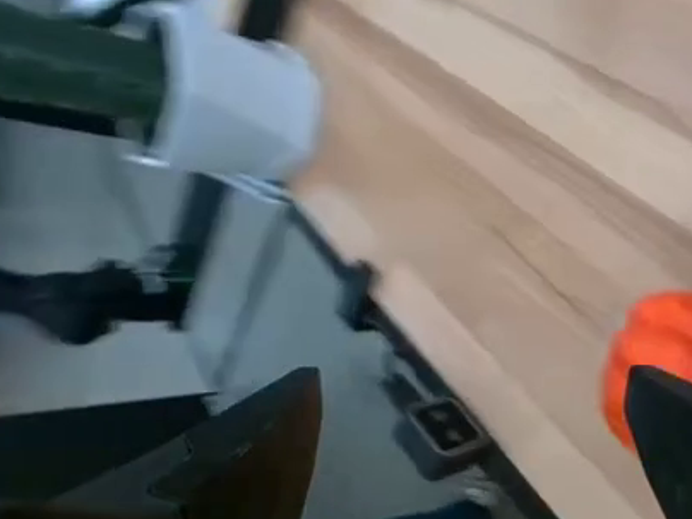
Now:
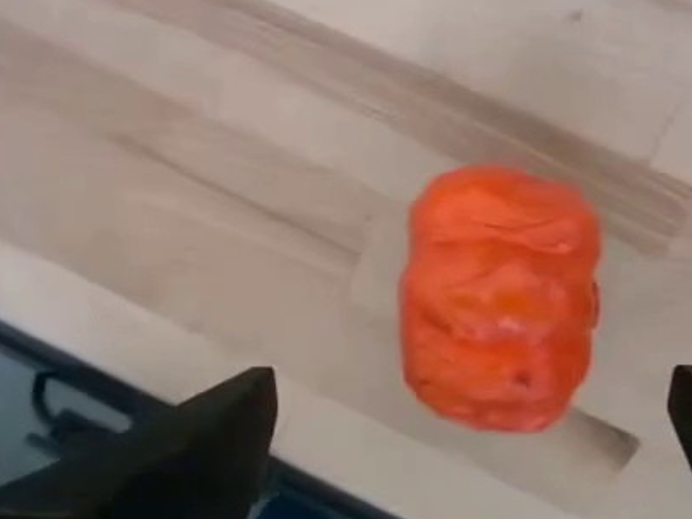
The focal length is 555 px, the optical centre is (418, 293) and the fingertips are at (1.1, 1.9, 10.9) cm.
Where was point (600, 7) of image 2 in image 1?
out of view
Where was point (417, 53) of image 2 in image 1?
[677, 216]
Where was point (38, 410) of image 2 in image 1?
[387, 368]
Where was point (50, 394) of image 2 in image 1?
[395, 363]
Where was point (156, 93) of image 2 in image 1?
[522, 209]
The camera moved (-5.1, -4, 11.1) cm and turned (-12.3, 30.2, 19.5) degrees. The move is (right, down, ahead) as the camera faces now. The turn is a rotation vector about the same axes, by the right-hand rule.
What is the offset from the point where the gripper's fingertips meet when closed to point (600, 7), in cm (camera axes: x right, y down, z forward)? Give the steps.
In image 1: out of view, so can't triangulate
Depth by eye ≈ 16.9 cm
Right of the camera = (x - centre x) · depth / focal length = (600 - 418) · 16.9 / 555 = 5.5 cm
Down from the camera = (y - centre y) · depth / focal length = (7 - 293) · 16.9 / 555 = -8.7 cm
Offset = (right, down, depth) - fingertips = (5.5, -8.7, 16.9) - (1.1, 1.9, 10.9) = (4.4, -10.6, 6.0) cm
Would the fingertips close on that exact spot? no
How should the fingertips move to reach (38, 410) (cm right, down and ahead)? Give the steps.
In image 1: (387, 368)
Lens distortion: small
Without the rotation = (387, 368) rotated by (12.3, -30.2, -19.5) degrees = (72, 314)
Disparity in y = 314 - 410 = -96 px
Pixels from centre = 314 - 293 = 21 px
Depth = (focal length · move down - pixels from centre · move ahead) / disparity = (555 · (-4) - 21 · 11.1) / (-96) = (-2220 - 233.1) / (-96) = -2453.1 / (-96) = 25.6 cm
Right of the camera ≈ -17.8 cm
Down from the camera ≈ 5.5 cm
Offset = (right, down, depth) - fingertips = (-17.8, 5.5, 25.6) - (1.1, 1.9, 10.9) = (-18.9, 3.6, 14.7) cm
Would the fingertips close on that exact spot? no
